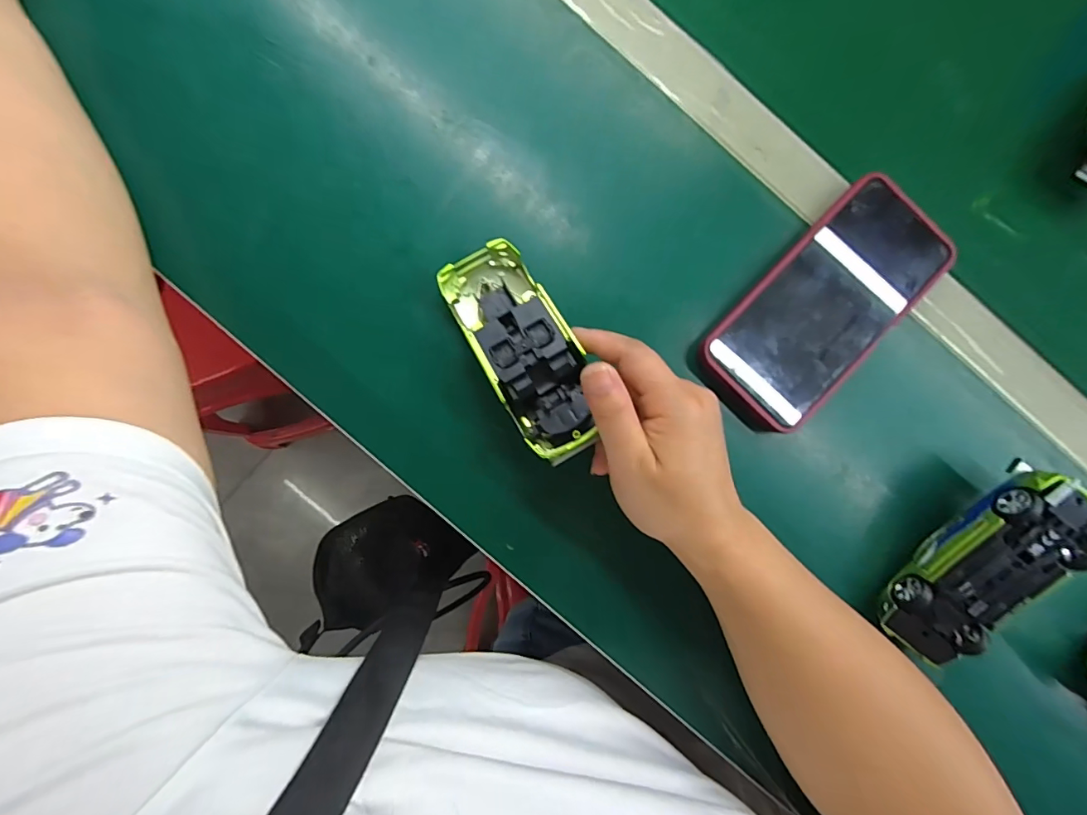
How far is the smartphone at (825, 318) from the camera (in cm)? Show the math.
Opposite edges: (919, 209), (729, 405)
Physical size across the view ≈ 17.1 cm
Size in the image = √((919 - 729)² + (405 - 209)²) = 273 px
Focal length ≈ 470 px
Depth = focal length × physical size / size in the image = 470 × 17.1 / 273 = 29.4 cm
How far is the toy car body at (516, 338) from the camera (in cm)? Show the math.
Opposite edges: (470, 253), (585, 449)
Physical size across the view ≈ 13.2 cm
Size in the image = √((585 - 470)² + (449 - 253)²) = 227 px
Depth = focal length × physical size / size in the image = 470 × 13.2 / 227 = 27.3 cm
